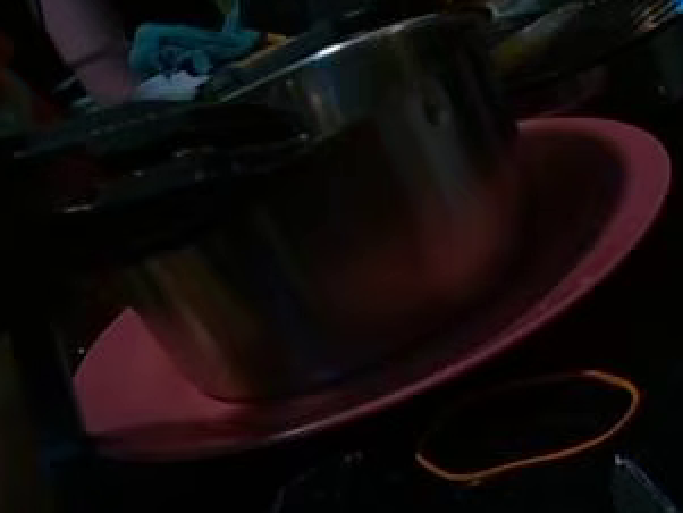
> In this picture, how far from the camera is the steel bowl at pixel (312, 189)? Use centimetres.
25.0 cm
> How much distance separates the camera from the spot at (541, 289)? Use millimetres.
266 mm
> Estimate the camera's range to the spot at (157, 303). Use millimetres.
268 mm
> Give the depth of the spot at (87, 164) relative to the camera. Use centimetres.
25.2 cm
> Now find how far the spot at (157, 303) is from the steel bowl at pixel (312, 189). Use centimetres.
5.7 cm
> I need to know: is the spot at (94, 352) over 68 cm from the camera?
no
